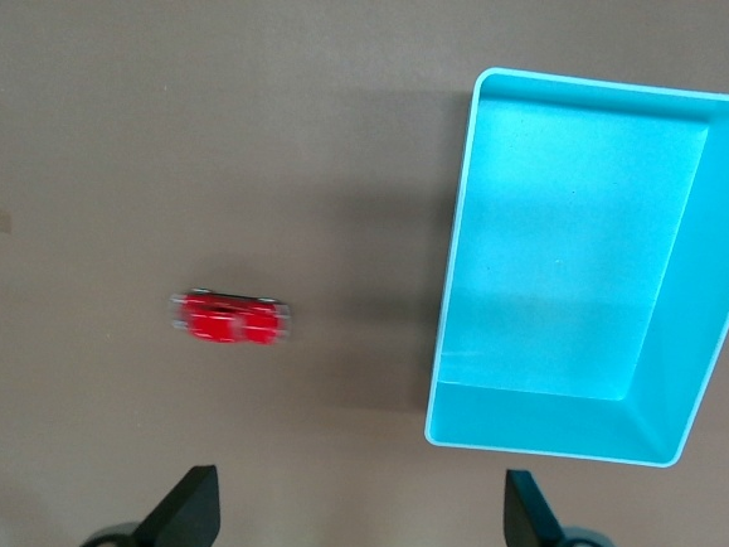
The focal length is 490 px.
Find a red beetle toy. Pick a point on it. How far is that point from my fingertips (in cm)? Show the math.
Where the fingertips would meet: at (366, 482), depth ≈ 16.4 cm
Red beetle toy: at (212, 315), depth ≈ 49.8 cm
Ahead = object depth - fingertip depth = 49.8 - 16.4 = 33.4 cm
Right of the fingertips ≈ -18.0 cm
Down from the fingertips ≈ -4.8 cm
Total distance = sqrt(ahead^2 + right^2 + down^2) = sqrt(33.4^2 + (-18.0)^2 + (-4.8)^2) = 38.2 cm
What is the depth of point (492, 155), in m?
0.456
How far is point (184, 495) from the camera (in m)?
0.129
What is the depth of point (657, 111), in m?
0.418
